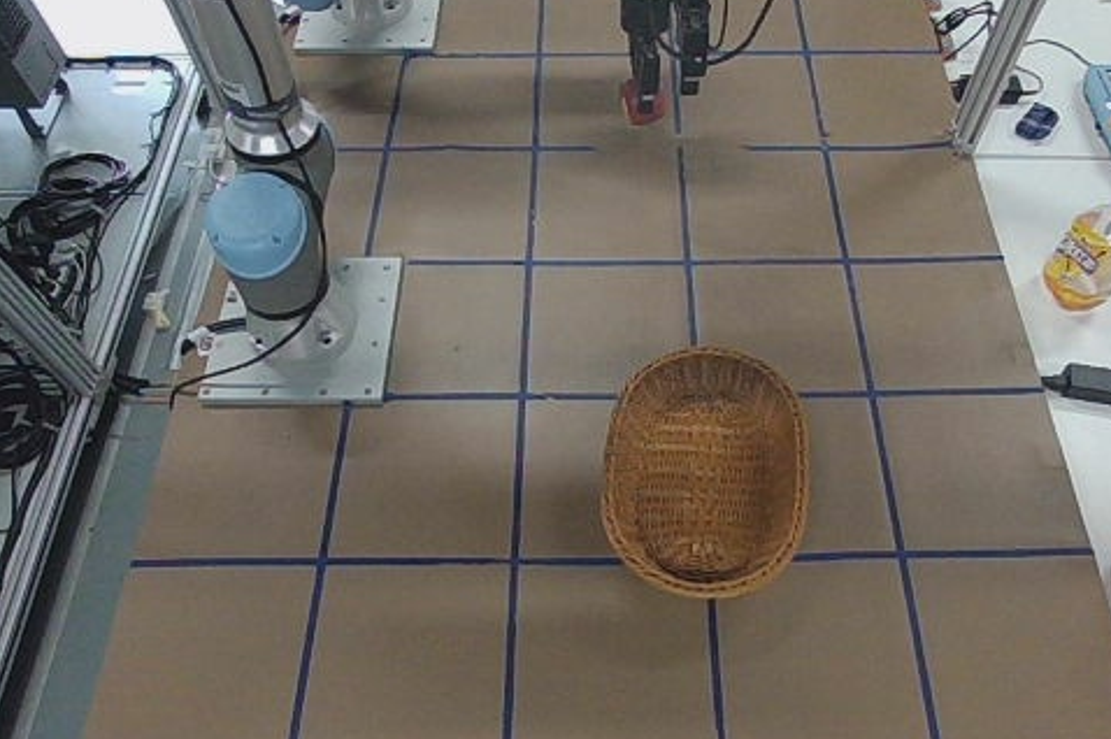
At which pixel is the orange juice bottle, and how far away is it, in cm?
(1098, 247), 124.3 cm
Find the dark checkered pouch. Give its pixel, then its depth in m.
(1037, 122), 1.521 m
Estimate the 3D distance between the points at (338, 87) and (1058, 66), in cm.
134.2
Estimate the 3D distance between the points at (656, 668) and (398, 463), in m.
0.429
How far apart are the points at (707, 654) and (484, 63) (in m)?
1.115
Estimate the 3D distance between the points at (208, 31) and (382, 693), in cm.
75.9
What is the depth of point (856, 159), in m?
1.404
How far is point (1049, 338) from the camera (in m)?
1.316
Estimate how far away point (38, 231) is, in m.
2.169
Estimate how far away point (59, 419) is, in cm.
192.4
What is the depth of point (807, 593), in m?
1.038
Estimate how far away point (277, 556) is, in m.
1.067
